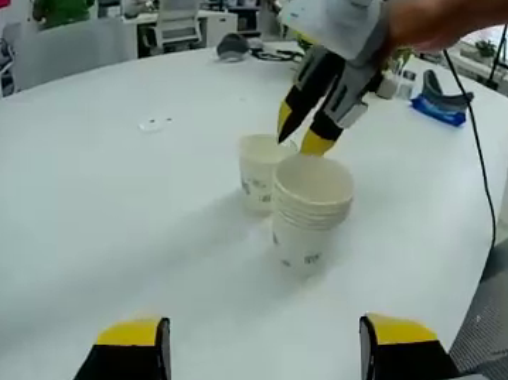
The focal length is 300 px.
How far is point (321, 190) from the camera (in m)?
0.29
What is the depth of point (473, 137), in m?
0.69
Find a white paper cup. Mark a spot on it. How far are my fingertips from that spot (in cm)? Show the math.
Where the fingertips would meet: at (259, 297), depth ≈ 12.4 cm
White paper cup: at (261, 151), depth ≈ 35.4 cm
Ahead = object depth - fingertip depth = 35.4 - 12.4 = 23.0 cm
Right of the fingertips ≈ -0.2 cm
Down from the fingertips ≈ -8.6 cm
Distance = √(ahead² + right² + down²) = √(23.0² + (-0.2)² + (-8.6)²) = 24.6 cm
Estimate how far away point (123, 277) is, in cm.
28.6
